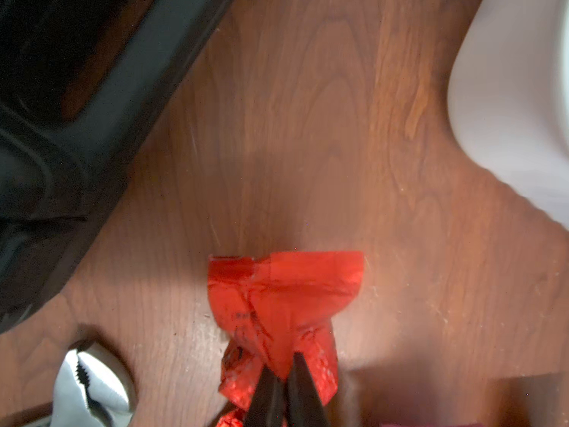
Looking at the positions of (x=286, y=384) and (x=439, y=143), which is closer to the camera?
(x=286, y=384)

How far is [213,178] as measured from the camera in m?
0.13

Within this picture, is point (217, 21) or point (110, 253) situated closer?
point (217, 21)

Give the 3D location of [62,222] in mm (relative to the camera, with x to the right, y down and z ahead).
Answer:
(-75, 3, 87)

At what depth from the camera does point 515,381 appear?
0.597 feet

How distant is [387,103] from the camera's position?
5.69 inches

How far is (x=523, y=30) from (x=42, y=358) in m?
0.26

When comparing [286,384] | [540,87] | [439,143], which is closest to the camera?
[286,384]

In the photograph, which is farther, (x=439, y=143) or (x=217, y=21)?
(x=439, y=143)

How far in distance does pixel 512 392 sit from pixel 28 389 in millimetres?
306

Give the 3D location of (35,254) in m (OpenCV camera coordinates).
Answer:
(-0.077, 0.012, 0.079)

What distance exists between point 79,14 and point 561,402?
1.194ft

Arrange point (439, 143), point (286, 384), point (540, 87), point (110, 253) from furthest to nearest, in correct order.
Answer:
point (439, 143), point (110, 253), point (540, 87), point (286, 384)

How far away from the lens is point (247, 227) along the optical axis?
140 millimetres

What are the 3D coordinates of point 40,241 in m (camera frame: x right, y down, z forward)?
(-0.073, 0.008, 0.077)

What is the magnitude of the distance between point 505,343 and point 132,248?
0.813 feet

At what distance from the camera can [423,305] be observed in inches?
6.43

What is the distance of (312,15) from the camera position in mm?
133

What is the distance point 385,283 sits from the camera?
0.16 m

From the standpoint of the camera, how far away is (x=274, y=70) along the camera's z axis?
0.436 ft

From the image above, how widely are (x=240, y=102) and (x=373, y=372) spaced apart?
0.17m

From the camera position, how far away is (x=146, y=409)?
0.14m

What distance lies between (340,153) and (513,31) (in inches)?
3.19
